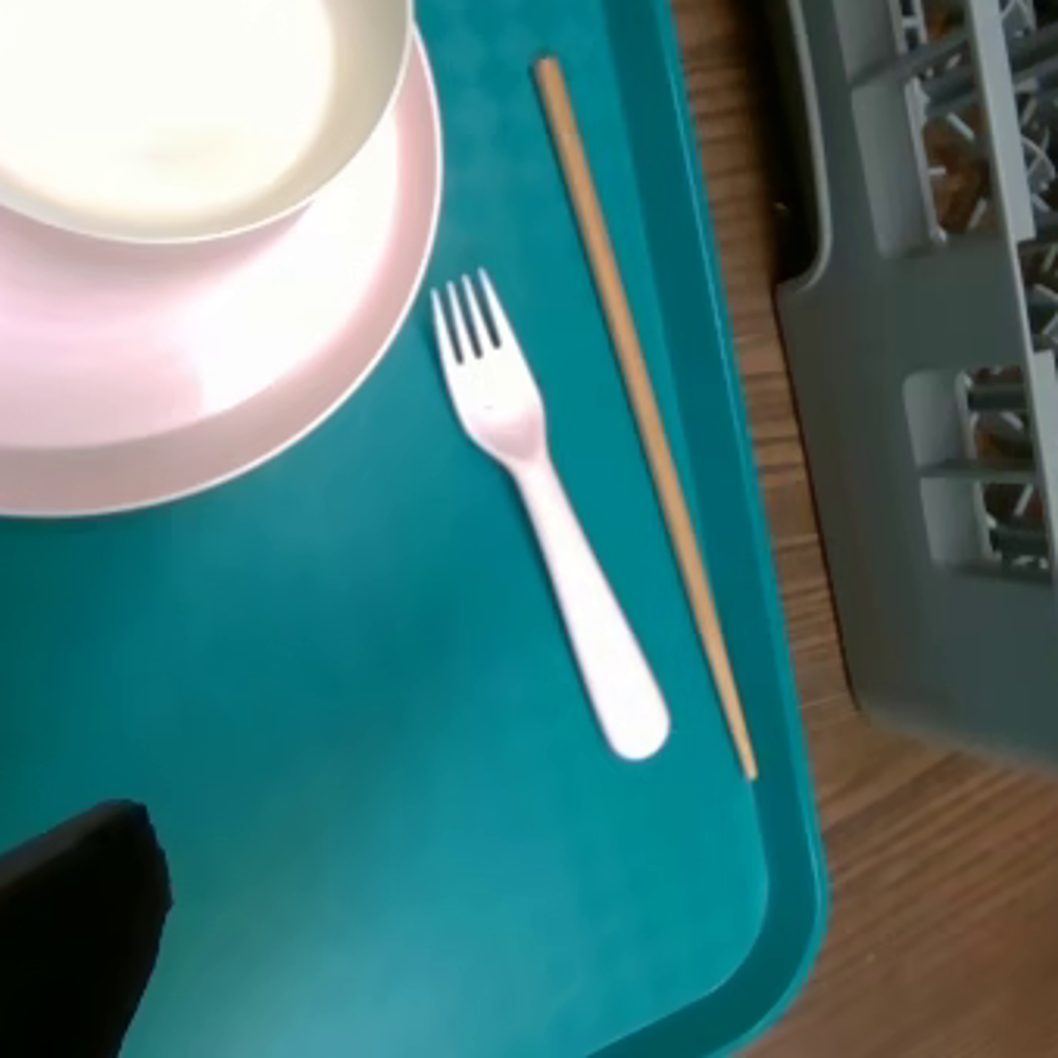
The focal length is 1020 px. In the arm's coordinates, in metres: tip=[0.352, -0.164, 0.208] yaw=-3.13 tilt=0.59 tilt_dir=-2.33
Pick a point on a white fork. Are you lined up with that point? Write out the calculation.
White fork: at (497, 401)
Spot straight below the gripper: (325, 587)
Gap right in the picture ≈ 0.048 m
Gap up in the picture ≈ 0.054 m
Picture right, in the arm's axes = (cos(yaw), sin(yaw)) = (cos(-3.13), sin(-3.13)) = (-1.000, -0.012)
Picture up, in the arm's axes = (-sin(yaw), cos(yaw)) = (0.012, -1.000)
Move = gap right × picture right + gap up × picture up = 0.048 × (-1.000, -0.012) + 0.054 × (0.012, -1.000) = (-0.047, -0.055) m
New position = tip + move = (0.352, -0.164) + (-0.047, -0.055) = (0.305, -0.219) m
Distance to move = √((-0.047)² + (-0.055)²) = 0.072 m
Lined up (within 0.02 m)? 0.072 ≥ 0.02, so no
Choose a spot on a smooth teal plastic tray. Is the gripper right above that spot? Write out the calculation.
Smooth teal plastic tray: at (260, 656)
Spot straight below the gripper: (325, 587)
Gap right in the picture ≈ -0.017 m
Gap up in the picture ≈ -0.019 m
Picture right, in the arm's axes = (cos(yaw), sin(yaw)) = (cos(-3.13), sin(-3.13)) = (-1.000, -0.012)
Picture up, in the arm's axes = (-sin(yaw), cos(yaw)) = (0.012, -1.000)
Move = gap right × picture right + gap up × picture up = -0.017 × (-1.000, -0.012) + (-0.019) × (0.012, -1.000) = (0.017, 0.019) m
New position = tip + move = (0.352, -0.164) + (0.017, 0.019) = (0.369, -0.145) m
Distance to move = √(0.017² + 0.019²) = 0.025 m
Lined up (within 0.02 m)? 0.025 ≥ 0.02, so no
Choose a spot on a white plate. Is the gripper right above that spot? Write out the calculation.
White plate: at (17, 369)
Spot straight below the gripper: (325, 587)
Gap right in the picture ≈ -0.074 m
Gap up in the picture ≈ 0.058 m
Picture right, in the arm's axes = (cos(yaw), sin(yaw)) = (cos(-3.13), sin(-3.13)) = (-1.000, -0.012)
Picture up, in the arm's axes = (-sin(yaw), cos(yaw)) = (0.012, -1.000)
Move = gap right × picture right + gap up × picture up = -0.074 × (-1.000, -0.012) + 0.058 × (0.012, -1.000) = (0.075, -0.057) m
New position = tip + move = (0.352, -0.164) + (0.075, -0.057) = (0.427, -0.221) m
Distance to move = √(0.075² + (-0.057)²) = 0.094 m
Lined up (within 0.02 m)? 0.094 ≥ 0.02, so no
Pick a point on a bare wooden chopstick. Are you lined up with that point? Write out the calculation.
Bare wooden chopstick: at (553, 85)
Spot straight below the gripper: (325, 587)
Gap right in the picture ≈ 0.064 m
Gap up in the picture ≈ 0.148 m
Picture right, in the arm's axes = (cos(yaw), sin(yaw)) = (cos(-3.13), sin(-3.13)) = (-1.000, -0.012)
Picture up, in the arm's axes = (-sin(yaw), cos(yaw)) = (0.012, -1.000)
Move = gap right × picture right + gap up × picture up = 0.064 × (-1.000, -0.012) + 0.148 × (0.012, -1.000) = (-0.062, -0.149) m
New position = tip + move = (0.352, -0.164) + (-0.062, -0.149) = (0.290, -0.313) m
Distance to move = √((-0.062)² + (-0.149)²) = 0.161 m
Lined up (within 0.02 m)? 0.161 ≥ 0.02, so no
